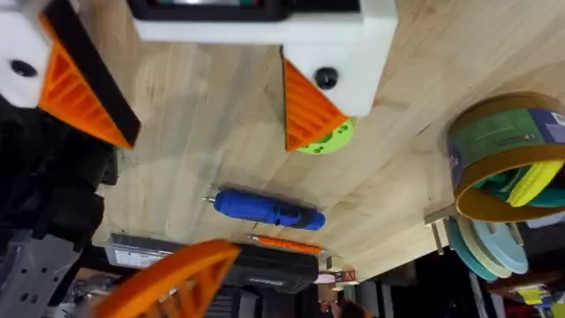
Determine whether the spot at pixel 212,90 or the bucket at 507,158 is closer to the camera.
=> the bucket at 507,158
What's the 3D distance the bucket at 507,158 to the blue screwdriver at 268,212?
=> ~362mm
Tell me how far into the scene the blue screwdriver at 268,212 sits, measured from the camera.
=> ~562mm
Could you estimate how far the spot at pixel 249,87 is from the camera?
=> ~376mm
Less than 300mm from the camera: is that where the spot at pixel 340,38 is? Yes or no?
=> yes
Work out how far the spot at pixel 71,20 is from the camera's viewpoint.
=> ~145mm
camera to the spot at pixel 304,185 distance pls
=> ~548mm
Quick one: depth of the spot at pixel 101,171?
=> ~447mm
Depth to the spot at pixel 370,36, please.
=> ~113mm
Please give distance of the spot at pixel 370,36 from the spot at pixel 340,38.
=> ~13mm
